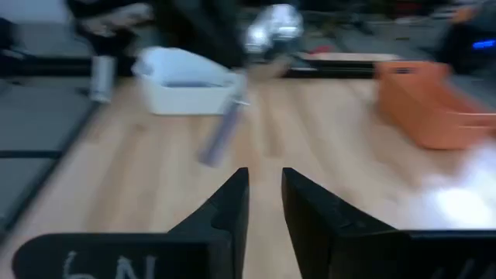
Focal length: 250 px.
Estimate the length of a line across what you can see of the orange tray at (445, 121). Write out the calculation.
True size ≈ 21.3 cm
Edge pixels: (386, 62), (469, 145)
Size in pixels = sqrt((469 - 386)^2 + (145 - 62)^2) = 117 px
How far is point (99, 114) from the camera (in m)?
0.450
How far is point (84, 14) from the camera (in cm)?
20.3
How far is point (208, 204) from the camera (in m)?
0.071
